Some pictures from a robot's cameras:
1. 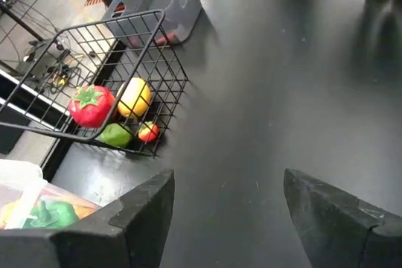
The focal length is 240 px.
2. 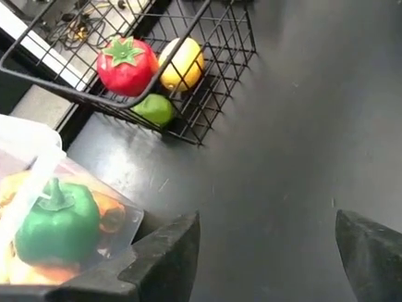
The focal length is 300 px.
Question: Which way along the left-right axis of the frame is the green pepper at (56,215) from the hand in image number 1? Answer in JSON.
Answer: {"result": "left"}

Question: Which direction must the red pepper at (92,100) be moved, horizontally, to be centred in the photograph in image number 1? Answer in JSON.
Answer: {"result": "right"}

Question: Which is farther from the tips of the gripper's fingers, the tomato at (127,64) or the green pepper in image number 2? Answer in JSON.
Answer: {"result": "tomato"}

